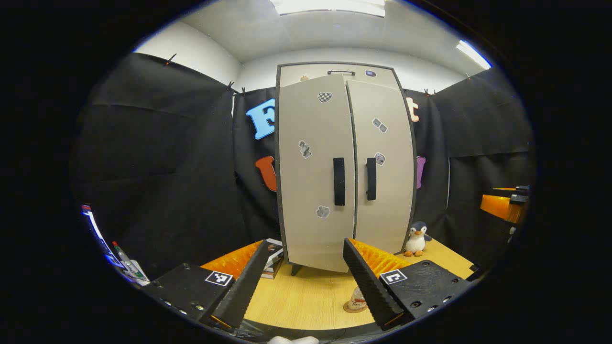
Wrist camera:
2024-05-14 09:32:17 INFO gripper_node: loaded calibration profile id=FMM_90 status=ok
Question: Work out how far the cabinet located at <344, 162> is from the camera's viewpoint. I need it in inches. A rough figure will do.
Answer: Around 16 inches.

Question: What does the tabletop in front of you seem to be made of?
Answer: Light-coloured wood

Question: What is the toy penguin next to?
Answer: The penguin is next to the cabinet.

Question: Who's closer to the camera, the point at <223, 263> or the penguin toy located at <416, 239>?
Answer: The point at <223, 263>.

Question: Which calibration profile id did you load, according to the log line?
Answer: FMM_90

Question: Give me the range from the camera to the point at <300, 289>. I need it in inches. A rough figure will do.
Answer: Around 19 inches.

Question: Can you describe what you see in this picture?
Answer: A fisheye view past my two gripper fingers shows a pale two-door cabinet with dark handles on a wooden surface, with a toy penguin beside it and black curtains and colourful letters behind.

